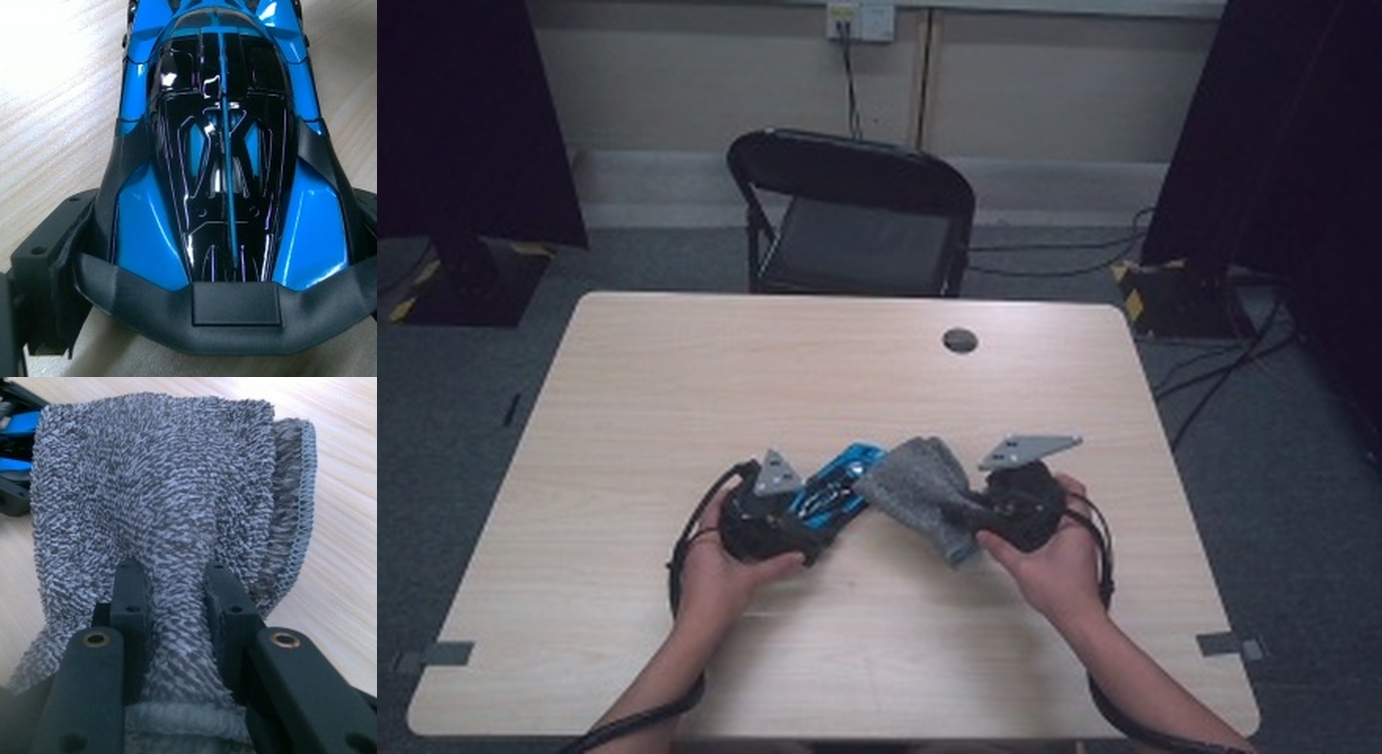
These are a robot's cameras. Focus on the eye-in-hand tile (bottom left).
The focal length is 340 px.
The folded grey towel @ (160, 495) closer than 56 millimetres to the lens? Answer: No.
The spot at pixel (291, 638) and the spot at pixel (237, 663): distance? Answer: 13 millimetres.
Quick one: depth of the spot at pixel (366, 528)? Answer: 207 millimetres.
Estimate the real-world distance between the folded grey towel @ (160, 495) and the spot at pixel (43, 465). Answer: 60 millimetres.
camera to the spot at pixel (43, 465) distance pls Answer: 136 millimetres.
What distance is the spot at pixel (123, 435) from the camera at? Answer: 132 millimetres.
